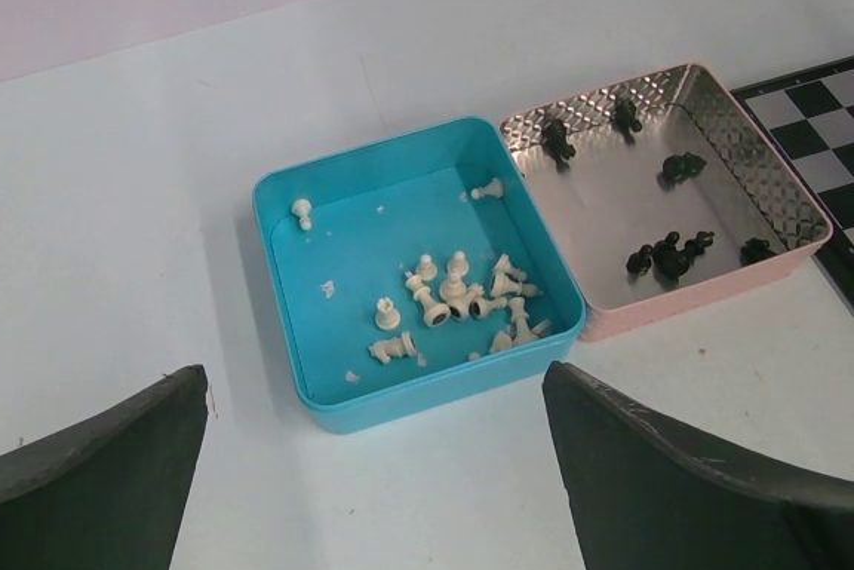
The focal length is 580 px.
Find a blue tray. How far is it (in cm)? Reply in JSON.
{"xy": [390, 199], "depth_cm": 46.2}
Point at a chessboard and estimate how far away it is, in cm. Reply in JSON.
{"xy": [802, 109], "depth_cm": 44.8}
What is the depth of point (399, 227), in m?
0.450
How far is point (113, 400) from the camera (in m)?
0.413
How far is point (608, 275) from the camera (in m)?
0.416
